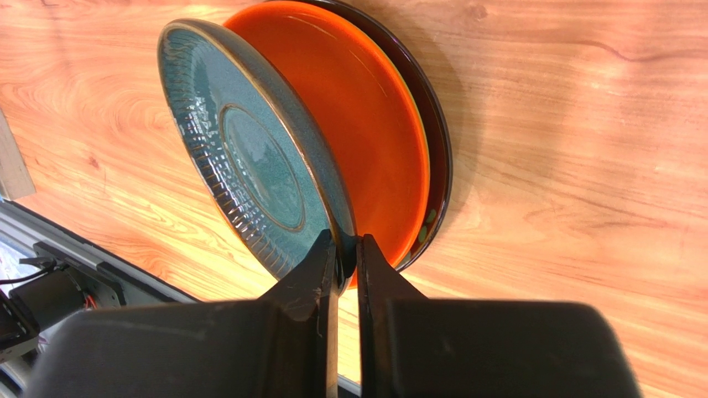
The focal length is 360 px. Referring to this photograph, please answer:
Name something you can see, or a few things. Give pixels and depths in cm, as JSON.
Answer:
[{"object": "teal-grey plate", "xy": [249, 158], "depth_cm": 18.1}, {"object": "orange plate", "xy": [374, 141], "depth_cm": 15.2}, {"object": "dark red plate", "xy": [436, 133], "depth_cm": 15.1}]

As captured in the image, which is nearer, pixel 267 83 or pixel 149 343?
pixel 149 343

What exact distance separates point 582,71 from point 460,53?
0.048m

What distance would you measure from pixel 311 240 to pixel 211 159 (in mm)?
83

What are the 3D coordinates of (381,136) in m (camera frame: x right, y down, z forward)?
(0.014, -0.026, 0.151)

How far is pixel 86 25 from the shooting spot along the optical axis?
0.914 feet

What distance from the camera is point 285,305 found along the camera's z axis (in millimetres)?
76

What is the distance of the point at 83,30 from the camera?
0.282m

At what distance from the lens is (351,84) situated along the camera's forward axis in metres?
0.149

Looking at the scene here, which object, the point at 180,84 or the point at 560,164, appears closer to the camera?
the point at 560,164

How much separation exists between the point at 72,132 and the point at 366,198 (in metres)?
0.354

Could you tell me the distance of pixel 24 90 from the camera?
36.9 centimetres

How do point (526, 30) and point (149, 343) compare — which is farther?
point (526, 30)

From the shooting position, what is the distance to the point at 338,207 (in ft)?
0.385

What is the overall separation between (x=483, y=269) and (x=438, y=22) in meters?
0.124

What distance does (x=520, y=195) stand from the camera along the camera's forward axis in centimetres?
16.7

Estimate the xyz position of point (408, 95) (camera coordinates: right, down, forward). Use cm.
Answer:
(2.3, -4.0, 14.1)

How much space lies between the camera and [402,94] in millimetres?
141
